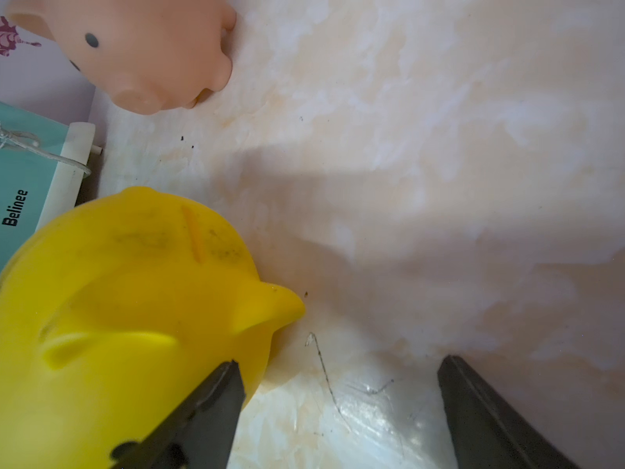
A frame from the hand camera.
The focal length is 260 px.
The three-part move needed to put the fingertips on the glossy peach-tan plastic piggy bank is 0.130 m left, 0.108 m up and 0.136 m forward.
